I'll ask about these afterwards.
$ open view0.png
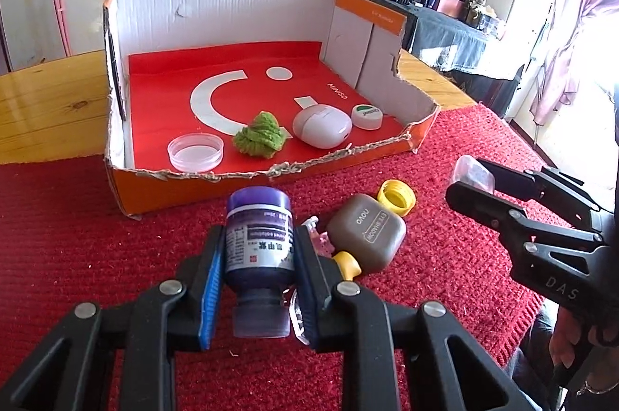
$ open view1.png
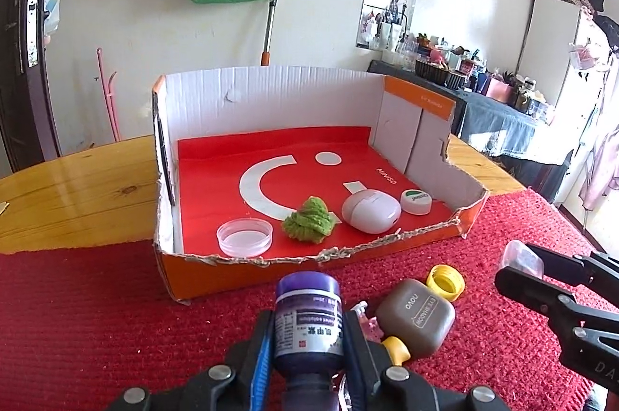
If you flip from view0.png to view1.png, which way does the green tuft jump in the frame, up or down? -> Down.
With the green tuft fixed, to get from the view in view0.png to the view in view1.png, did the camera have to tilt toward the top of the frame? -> Yes.
